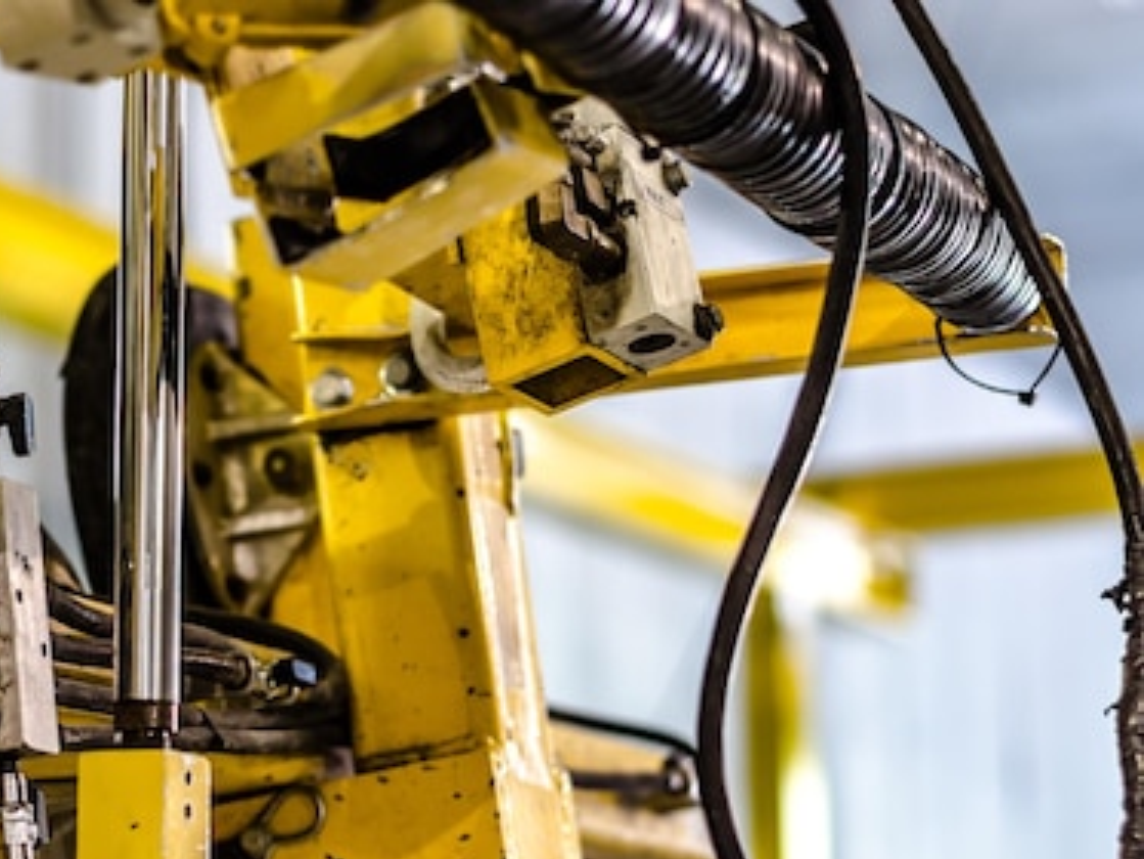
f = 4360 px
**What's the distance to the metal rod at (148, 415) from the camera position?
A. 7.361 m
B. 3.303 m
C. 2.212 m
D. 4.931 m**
C

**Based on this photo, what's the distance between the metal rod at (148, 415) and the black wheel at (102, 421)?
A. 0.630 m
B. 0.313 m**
A

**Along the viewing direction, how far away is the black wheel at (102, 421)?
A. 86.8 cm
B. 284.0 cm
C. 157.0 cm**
B

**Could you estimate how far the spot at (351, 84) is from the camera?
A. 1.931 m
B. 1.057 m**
A

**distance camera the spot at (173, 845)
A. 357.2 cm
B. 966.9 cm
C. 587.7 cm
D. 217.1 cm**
D

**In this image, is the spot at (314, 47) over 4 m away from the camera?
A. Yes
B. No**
B

